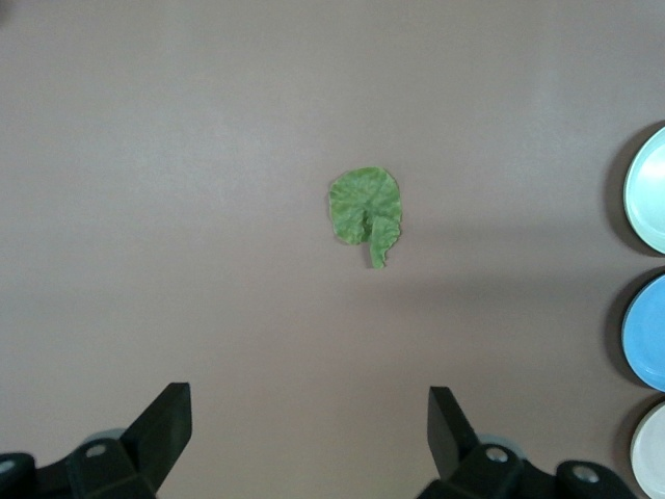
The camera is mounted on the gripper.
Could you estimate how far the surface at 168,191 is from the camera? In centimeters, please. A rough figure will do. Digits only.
59
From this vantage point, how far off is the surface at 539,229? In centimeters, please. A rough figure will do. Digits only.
59
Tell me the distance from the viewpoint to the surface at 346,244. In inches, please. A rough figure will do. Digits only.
24
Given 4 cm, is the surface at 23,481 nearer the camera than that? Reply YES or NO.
NO
